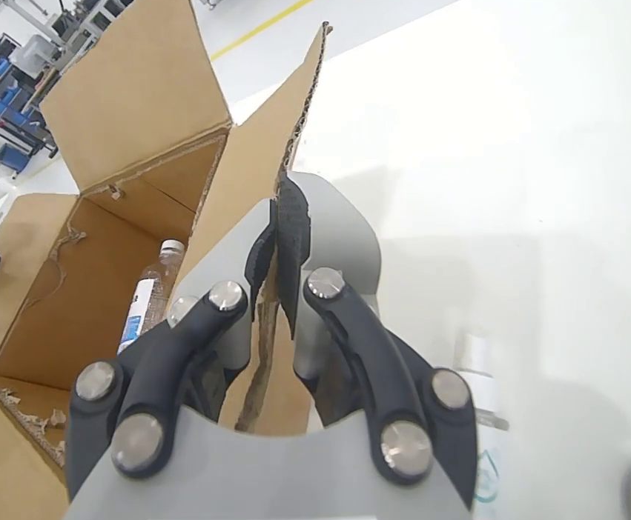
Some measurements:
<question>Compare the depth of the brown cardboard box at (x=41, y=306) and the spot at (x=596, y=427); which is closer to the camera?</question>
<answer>the spot at (x=596, y=427)</answer>
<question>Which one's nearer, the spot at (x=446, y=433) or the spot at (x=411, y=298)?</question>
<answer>the spot at (x=446, y=433)</answer>
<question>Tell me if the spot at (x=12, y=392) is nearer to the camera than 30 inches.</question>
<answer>yes</answer>
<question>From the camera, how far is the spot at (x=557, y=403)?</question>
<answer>~8.7 inches</answer>
